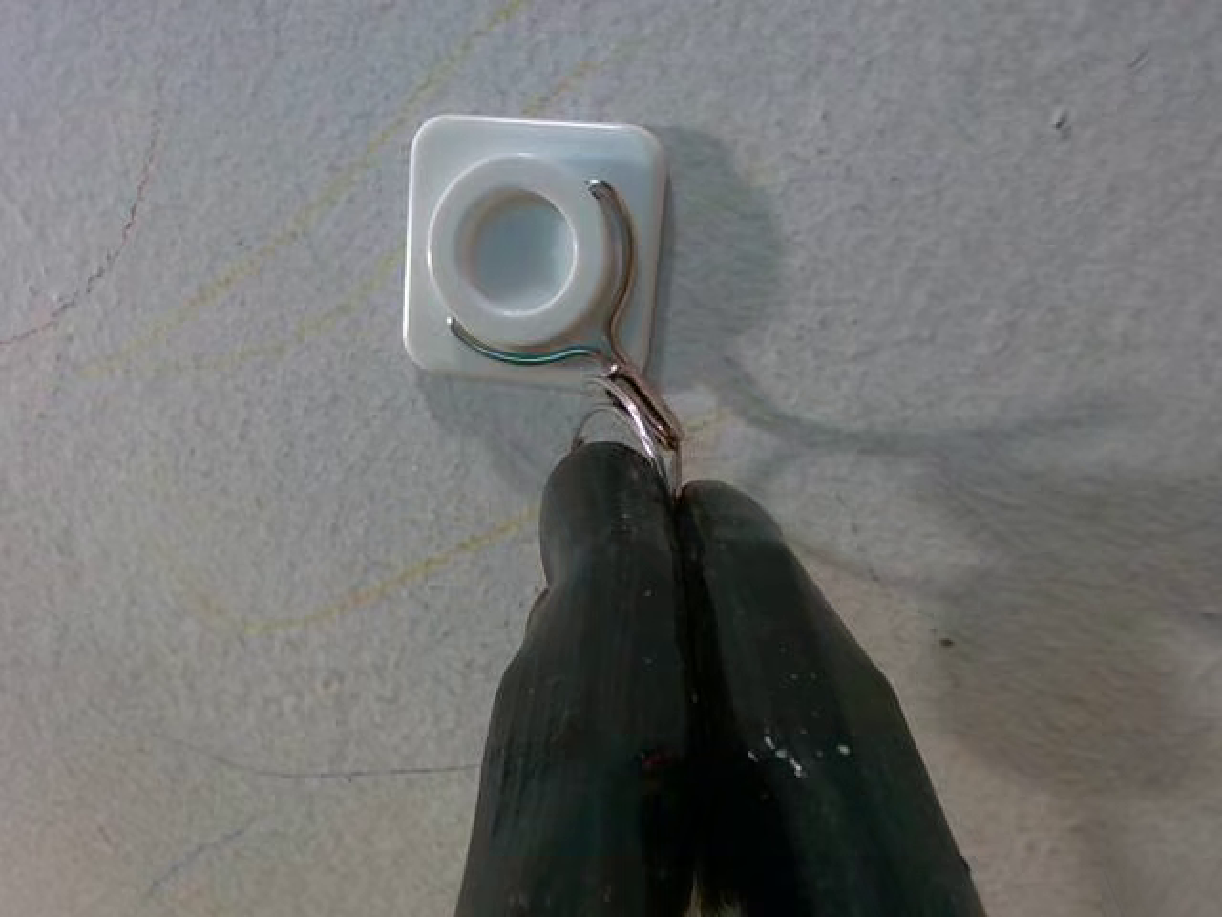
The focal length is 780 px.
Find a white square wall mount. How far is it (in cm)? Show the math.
Position in the image: (510, 258)
Edge pixels: (525, 383), (540, 121)
Span in the image = sqrt((540 - 525)^2 + (383 - 121)^2) = 262 px
True span: about 4.2 cm
Distance = focal length * true span / span in the image = 780 * 4.2 / 262 = 12.5 cm
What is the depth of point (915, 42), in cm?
11.6
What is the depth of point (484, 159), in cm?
12.5
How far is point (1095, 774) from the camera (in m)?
0.134
